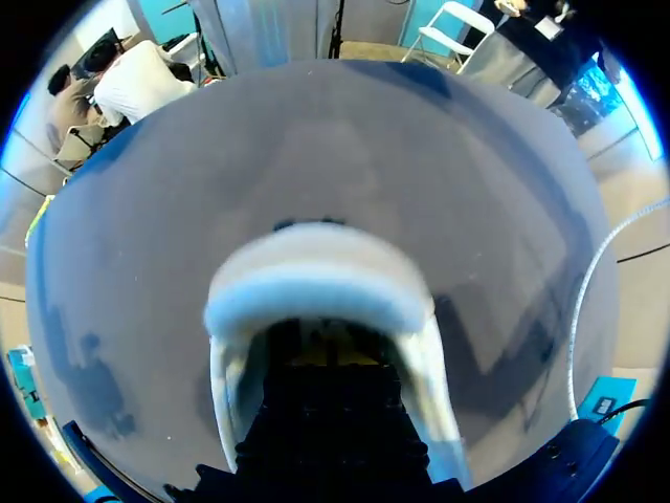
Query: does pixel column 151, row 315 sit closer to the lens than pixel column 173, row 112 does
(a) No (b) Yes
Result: b
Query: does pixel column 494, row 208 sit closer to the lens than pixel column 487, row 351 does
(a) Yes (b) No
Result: b
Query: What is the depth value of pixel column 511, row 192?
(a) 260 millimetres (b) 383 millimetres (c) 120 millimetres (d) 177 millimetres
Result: d
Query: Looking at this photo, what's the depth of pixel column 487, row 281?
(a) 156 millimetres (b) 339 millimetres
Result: a
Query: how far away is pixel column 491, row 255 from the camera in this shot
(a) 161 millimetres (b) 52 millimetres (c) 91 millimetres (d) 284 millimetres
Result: a
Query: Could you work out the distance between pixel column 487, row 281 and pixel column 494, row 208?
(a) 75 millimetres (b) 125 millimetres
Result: a
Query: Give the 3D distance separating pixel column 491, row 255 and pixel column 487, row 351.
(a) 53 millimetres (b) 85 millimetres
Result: b
